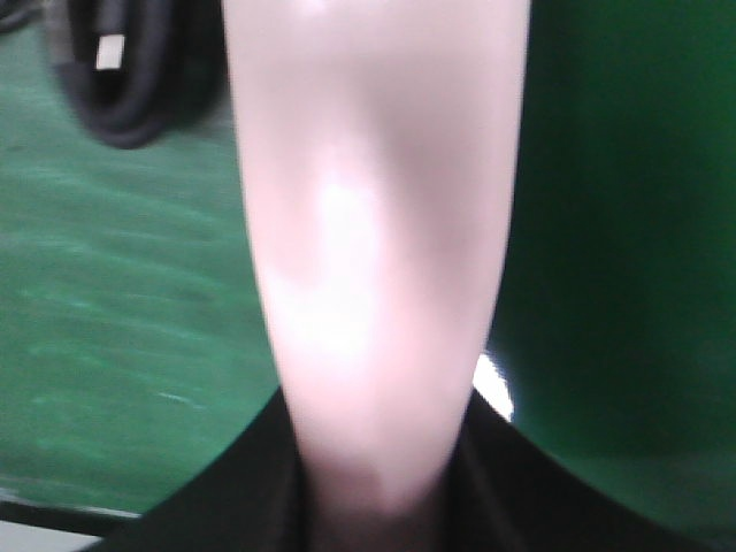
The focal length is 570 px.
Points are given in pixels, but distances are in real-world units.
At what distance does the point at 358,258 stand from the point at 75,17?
86mm

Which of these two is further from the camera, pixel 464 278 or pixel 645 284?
pixel 645 284

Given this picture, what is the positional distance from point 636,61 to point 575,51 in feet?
0.049

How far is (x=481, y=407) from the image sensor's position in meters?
0.094

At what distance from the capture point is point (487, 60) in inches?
2.96

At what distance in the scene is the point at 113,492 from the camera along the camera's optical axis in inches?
7.98

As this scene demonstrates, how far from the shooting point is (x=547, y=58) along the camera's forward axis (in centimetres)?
13.7

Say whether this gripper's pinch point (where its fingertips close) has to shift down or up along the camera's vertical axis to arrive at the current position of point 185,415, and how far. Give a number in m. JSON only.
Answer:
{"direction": "down", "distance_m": 0.022}

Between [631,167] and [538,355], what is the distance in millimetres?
62

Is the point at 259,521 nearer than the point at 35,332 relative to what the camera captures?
Yes

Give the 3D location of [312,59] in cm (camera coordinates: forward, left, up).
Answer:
(7.4, 0.7, 2.6)

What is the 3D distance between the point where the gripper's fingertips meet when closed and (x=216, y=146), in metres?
0.075

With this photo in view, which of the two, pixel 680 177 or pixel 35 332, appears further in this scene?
pixel 35 332

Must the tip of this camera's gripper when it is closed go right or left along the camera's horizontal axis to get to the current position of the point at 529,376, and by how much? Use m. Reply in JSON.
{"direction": "right", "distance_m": 0.050}

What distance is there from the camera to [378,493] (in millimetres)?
88

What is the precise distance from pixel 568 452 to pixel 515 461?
13.0 cm

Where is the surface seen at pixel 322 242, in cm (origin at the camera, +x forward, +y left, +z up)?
(8.0, 0.7, 0.2)

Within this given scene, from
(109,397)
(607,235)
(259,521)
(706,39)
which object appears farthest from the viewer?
(109,397)

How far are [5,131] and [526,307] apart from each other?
0.150 metres

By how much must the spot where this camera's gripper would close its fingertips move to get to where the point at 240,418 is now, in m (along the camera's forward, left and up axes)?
(0.066, 0.042, -0.023)

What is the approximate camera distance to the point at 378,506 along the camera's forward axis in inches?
3.50

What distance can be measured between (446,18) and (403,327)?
4.2 cm

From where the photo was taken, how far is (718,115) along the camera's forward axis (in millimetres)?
143

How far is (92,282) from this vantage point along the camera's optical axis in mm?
167

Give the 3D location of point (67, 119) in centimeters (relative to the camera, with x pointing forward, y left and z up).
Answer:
(14.5, 7.7, 3.5)

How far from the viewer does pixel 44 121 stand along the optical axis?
14.6cm

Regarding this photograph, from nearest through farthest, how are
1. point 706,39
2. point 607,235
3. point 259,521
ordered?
point 259,521 < point 706,39 < point 607,235
